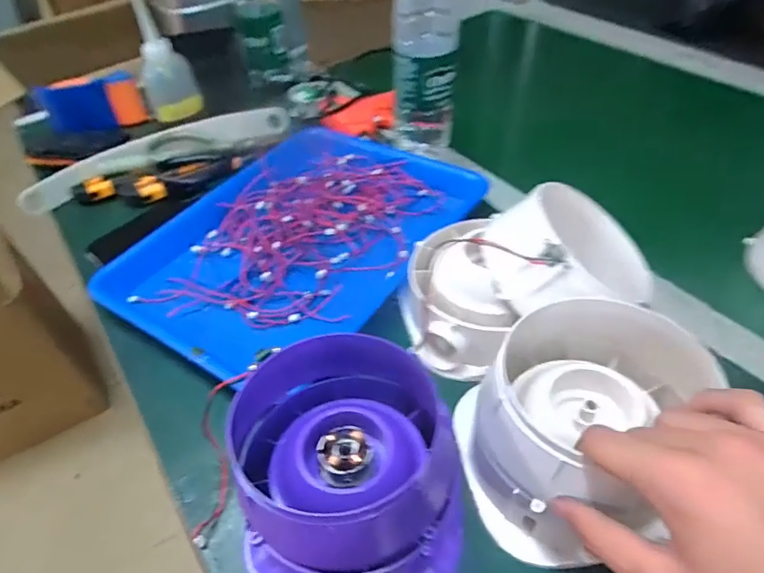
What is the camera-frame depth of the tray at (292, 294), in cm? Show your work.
Edges: (89, 291), (486, 183)
True size across the view ≈ 40.8 cm
Apparent size = √((486 − 89)² + (291 − 183)²) = 411 px
Focal length ≈ 500 px
Depth = focal length × true size / apparent size = 500 × 40.8 / 411 = 49.6 cm
